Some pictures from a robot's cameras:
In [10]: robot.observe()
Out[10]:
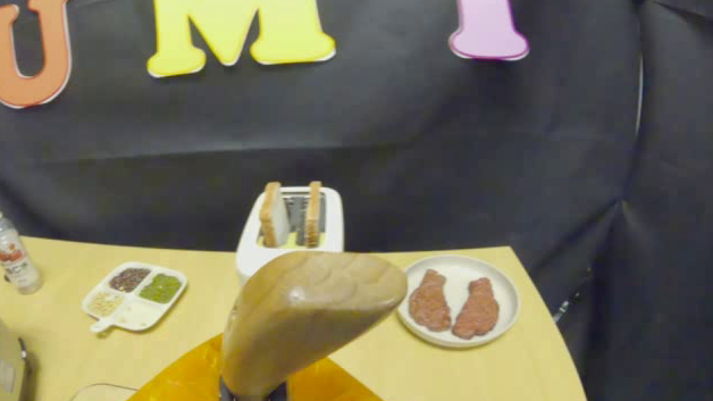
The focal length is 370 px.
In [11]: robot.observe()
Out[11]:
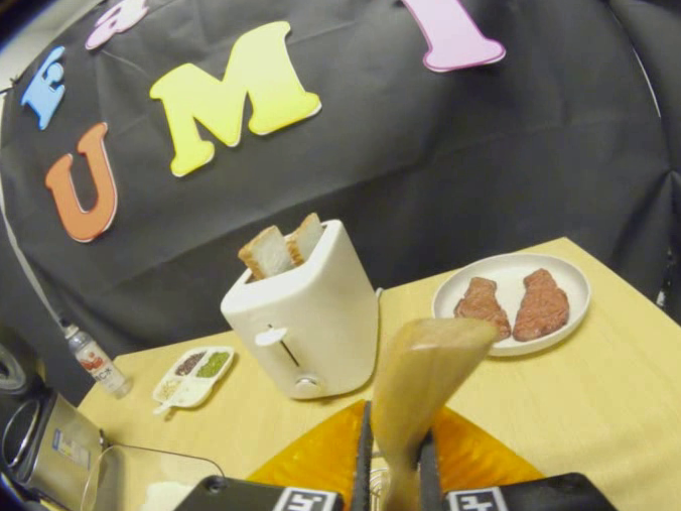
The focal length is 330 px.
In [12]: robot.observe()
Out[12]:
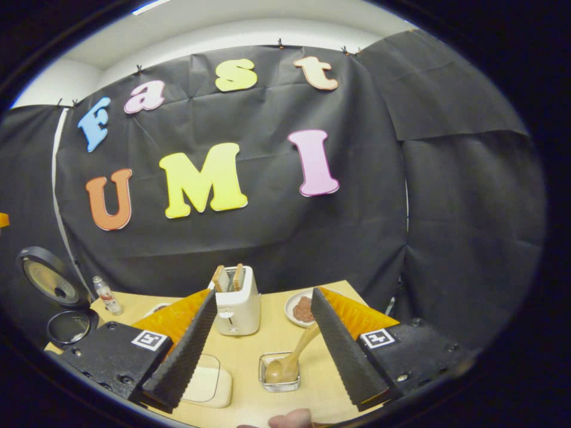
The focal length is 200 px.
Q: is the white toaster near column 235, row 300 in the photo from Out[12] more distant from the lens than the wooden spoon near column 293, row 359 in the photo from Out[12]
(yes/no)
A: yes
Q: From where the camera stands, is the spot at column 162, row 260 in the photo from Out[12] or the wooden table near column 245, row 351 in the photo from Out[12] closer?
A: the wooden table near column 245, row 351 in the photo from Out[12]
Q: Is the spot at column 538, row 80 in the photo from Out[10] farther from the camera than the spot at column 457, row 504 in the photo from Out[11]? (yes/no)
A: yes
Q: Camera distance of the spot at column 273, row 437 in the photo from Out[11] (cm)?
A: 31 cm
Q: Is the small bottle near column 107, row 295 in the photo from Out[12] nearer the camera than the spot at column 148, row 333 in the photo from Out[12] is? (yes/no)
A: no
